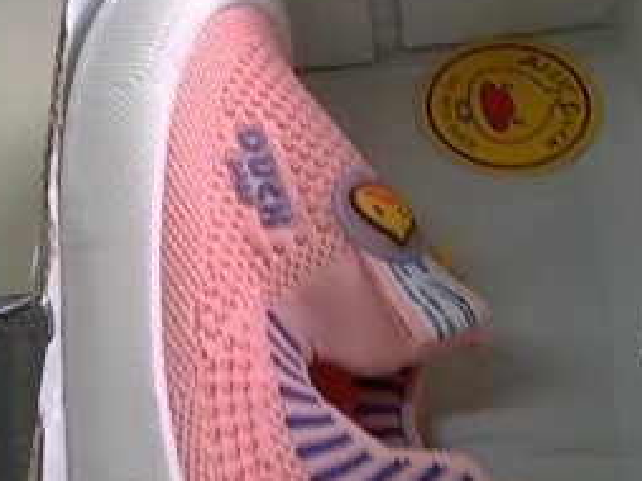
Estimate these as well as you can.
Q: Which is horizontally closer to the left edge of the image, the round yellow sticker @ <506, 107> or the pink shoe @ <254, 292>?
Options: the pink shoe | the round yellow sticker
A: the pink shoe
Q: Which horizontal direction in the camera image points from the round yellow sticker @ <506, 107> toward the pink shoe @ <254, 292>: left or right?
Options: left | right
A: left
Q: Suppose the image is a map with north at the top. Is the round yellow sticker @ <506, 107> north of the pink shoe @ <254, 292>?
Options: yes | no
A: yes
